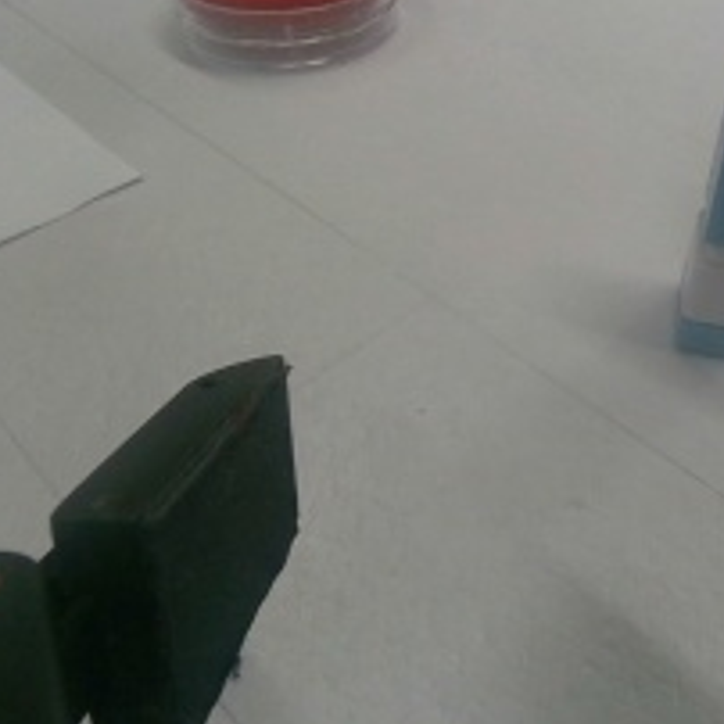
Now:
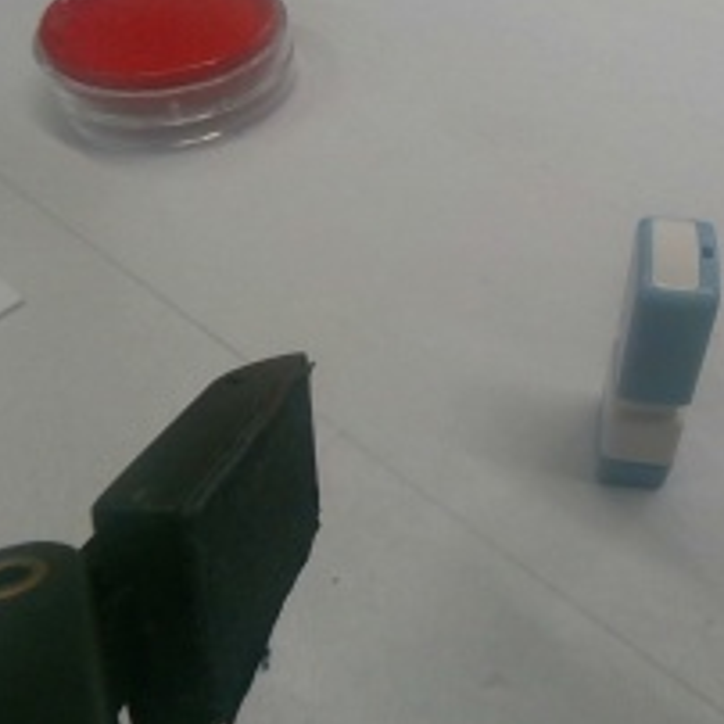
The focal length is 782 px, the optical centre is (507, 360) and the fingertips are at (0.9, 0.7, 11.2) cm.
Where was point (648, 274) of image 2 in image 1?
out of view
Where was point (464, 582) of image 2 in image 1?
[545, 421]
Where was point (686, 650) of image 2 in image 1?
out of view
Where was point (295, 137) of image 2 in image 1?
[395, 69]
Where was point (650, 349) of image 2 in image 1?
out of view
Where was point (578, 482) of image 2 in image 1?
[658, 349]
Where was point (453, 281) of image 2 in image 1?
[540, 184]
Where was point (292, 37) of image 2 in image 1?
out of view
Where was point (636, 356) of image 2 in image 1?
out of view
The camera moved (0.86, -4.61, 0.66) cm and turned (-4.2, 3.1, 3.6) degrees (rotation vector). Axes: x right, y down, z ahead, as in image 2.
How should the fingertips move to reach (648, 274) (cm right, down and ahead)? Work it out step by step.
Match in image 1: out of view, so can't triangulate
Depth ≈ 13.7 cm
Right of the camera = (x - centre x) * depth / focal length = (648 - 507) * 13.7 / 782 = 2.5 cm
Down from the camera = (y - centre y) * depth / focal length = (274 - 360) * 13.7 / 782 = -1.5 cm
From the fingertips = (right, down, depth) - fingertips = (2.5, -1.5, 13.7) - (0.9, 0.7, 11.2) = (1.6, -2.2, 2.5) cm
If I closed now, would that point be between the fingertips? no
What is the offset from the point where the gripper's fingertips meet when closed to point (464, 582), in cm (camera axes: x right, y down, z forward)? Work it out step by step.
Match in image 1: (545, 421)
Lens distortion: small
Corrected for the turn = (545, 421) rotated by (4.2, -3.1, -3.6) degrees = (505, 362)
Shift in y = 362 - 582 = -220 px
Pixels from centre = 362 - 360 = 2 px
Depth = (focal length * move down - pixels from centre * move ahead) / shift = (782 * (-4.61) - 2 * 0.66) / (-220) = (-3605.02 - 1.32) / (-220) = -3606.34 / (-220) = 16.4 cm
Right of the camera = (x - centre x) * depth / focal length = (464 - 507) * 16.4 / 782 = -0.9 cm
Down from the camera = (y - centre y) * depth / focal length = (582 - 360) * 16.4 / 782 = 4.7 cm
From the fingertips = (right, down, depth) - fingertips = (-0.9, 4.7, 16.4) - (0.9, 0.7, 11.2) = (-1.8, 4.0, 5.2) cm
If I closed now, would that point be between the fingertips? no
